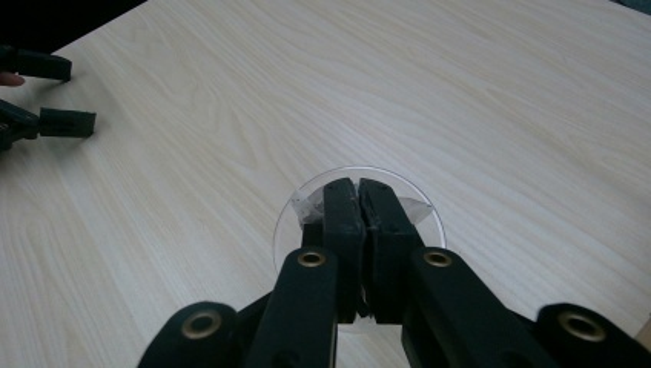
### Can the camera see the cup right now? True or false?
true

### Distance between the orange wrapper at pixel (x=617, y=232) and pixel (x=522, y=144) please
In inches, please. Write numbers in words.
can't see any orange wrapper

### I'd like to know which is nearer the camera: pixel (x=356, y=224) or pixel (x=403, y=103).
pixel (x=356, y=224)

